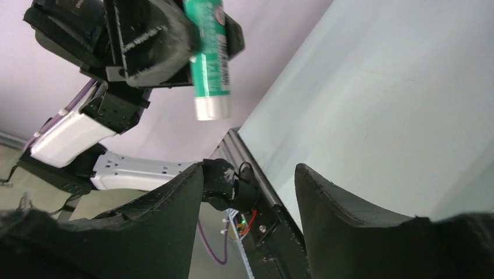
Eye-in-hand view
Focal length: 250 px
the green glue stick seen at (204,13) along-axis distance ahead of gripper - 4.4 centimetres
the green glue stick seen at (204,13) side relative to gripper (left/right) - left
